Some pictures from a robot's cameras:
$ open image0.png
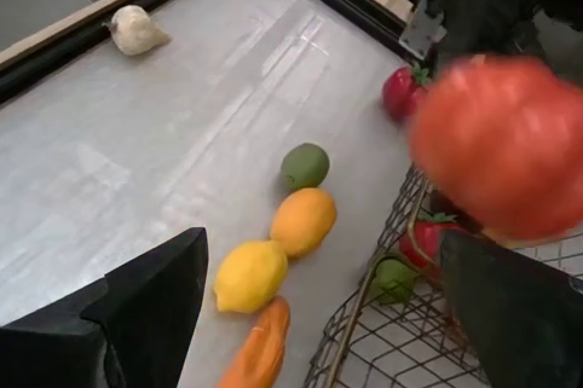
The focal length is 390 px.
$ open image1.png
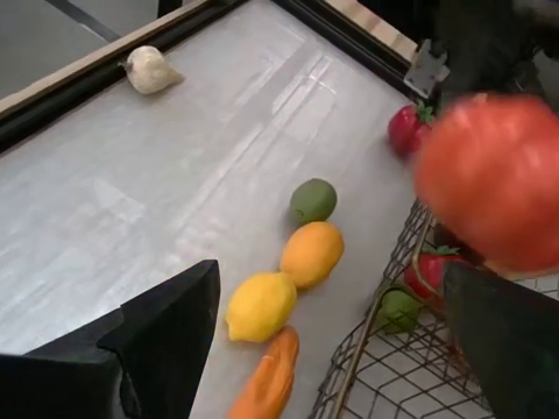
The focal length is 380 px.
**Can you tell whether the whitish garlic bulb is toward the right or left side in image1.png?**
left

